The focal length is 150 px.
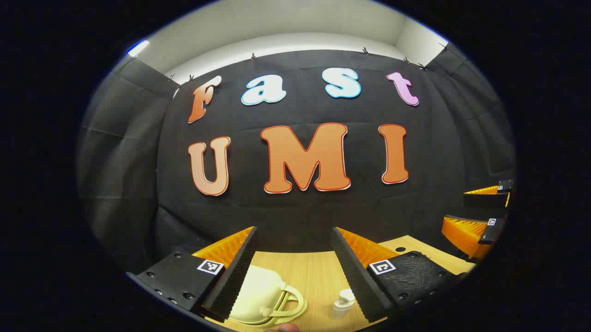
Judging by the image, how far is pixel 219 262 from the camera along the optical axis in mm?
71

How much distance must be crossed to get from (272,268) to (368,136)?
2.752ft

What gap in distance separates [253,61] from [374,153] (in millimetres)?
949

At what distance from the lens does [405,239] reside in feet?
1.818

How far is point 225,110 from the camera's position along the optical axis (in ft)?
2.225

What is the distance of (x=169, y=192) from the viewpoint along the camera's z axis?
0.700 m

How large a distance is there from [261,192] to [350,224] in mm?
470

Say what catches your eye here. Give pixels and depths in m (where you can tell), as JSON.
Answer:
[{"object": "small pump bottle", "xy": [342, 303]}, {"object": "bench", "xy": [318, 272], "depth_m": 0.480}, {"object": "shut cream suitcase", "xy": [258, 295]}]

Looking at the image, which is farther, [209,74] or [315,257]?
[209,74]

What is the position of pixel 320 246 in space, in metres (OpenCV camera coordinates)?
(0.133, 0.462, 0.665)

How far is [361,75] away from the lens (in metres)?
0.603

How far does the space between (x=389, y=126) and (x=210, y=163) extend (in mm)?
927

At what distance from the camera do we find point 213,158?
0.684 metres

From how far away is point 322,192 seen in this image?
64.5cm

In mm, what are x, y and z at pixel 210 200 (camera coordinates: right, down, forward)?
(-458, 194, 695)

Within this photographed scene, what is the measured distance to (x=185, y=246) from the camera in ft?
2.180
